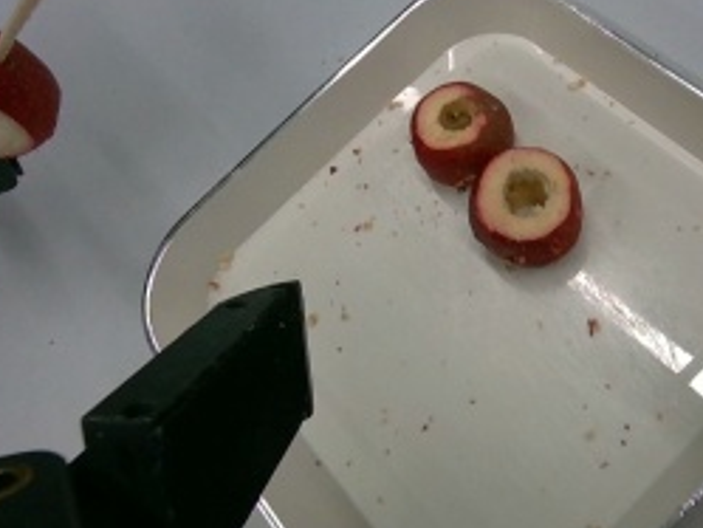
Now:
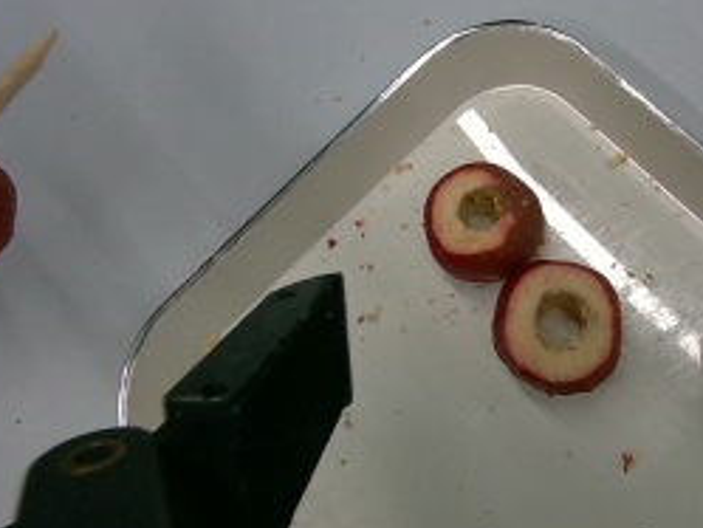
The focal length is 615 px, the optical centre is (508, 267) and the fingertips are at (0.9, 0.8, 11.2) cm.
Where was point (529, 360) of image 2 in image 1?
[498, 224]
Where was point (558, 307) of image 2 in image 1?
[526, 196]
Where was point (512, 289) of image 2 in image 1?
[483, 170]
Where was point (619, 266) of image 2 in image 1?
[581, 167]
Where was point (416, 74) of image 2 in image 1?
[403, 21]
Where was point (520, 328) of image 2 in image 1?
[491, 200]
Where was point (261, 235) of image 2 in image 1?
[272, 157]
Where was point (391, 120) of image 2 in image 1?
[382, 63]
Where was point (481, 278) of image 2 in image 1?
[460, 177]
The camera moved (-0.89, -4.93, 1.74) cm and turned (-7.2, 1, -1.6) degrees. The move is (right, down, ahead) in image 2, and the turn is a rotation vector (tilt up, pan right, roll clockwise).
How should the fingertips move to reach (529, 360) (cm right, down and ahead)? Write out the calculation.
Match in image 1: (498, 224)
Lens distortion: small
Without the rotation = (498, 224) rotated by (7.2, -1, 1.6) degrees = (489, 145)
Shift in y = 145 - 360 = -215 px
Pixels from centre = 145 - 267 = -122 px
Depth = (focal length * move down - pixels from centre * move ahead) / shift = (615 * (-4.93) - (-122) * 1.74) / (-215) = (-3031.95 - (-212.28)) / (-215) = -2819.67 / (-215) = 13.1 cm
Right of the camera = (x - centre x) * depth / focal length = (529 - 508) * 13.1 / 615 = 0.4 cm
Down from the camera = (y - centre y) * depth / focal length = (360 - 267) * 13.1 / 615 = 2.0 cm
From the fingertips = (right, down, depth) - fingertips = (0.4, 2.0, 13.1) - (0.9, 0.8, 11.2) = (-0.5, 1.2, 1.9) cm
Between the fingers? maybe
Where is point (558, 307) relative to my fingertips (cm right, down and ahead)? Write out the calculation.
Match in image 1: (526, 196)
Lens distortion: small
Without the rotation = (526, 196) rotated by (7.2, -1, 1.6) degrees = (519, 117)
Shift in y = 117 - 307 = -190 px
Pixels from centre = 117 - 267 = -150 px
Depth = (focal length * move down - pixels from centre * move ahead) / shift = (615 * (-4.93) - (-150) * 1.74) / (-190) = (-3031.95 - (-261)) / (-190) = -2770.95 / (-190) = 14.6 cm
Right of the camera = (x - centre x) * depth / focal length = (558 - 508) * 14.6 / 615 = 1.2 cm
Down from the camera = (y - centre y) * depth / focal length = (307 - 267) * 14.6 / 615 = 0.9 cm
From the fingertips = (right, down, depth) - fingertips = (1.2, 0.9, 14.6) - (0.9, 0.8, 11.2) = (0.3, 0.1, 3.4) cm
Between the fingers? no
